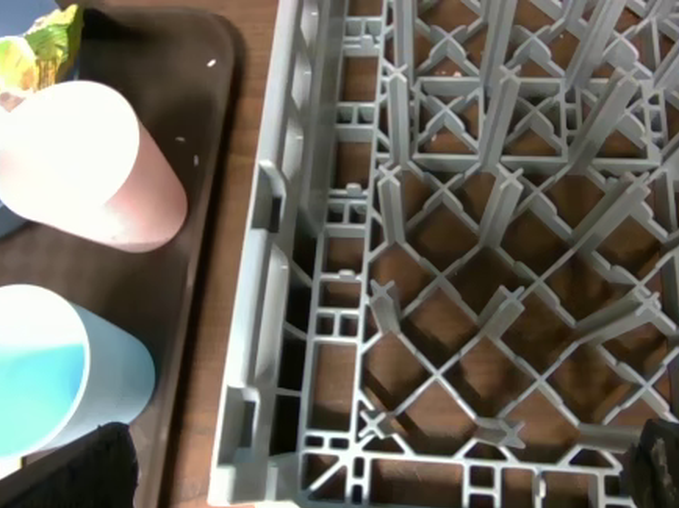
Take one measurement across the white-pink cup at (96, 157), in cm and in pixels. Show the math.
Real size ≈ 7.6 cm
Edges: (71, 233), (118, 93)
Size in the image = √((118 − 71)² + (233 − 93)²) = 148 px
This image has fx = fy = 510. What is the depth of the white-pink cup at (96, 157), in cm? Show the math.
Distance = focal length × real size ÷ size in the image = 510 × 7.6 ÷ 148 = 26.2 cm
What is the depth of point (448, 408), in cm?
28.4
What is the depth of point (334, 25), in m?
0.321
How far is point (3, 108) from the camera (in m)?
0.311
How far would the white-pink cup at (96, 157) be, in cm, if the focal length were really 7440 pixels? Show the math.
Distance = focal length × real size ÷ size in the image = 7440 × 7.6 ÷ 148 = 382.1 cm
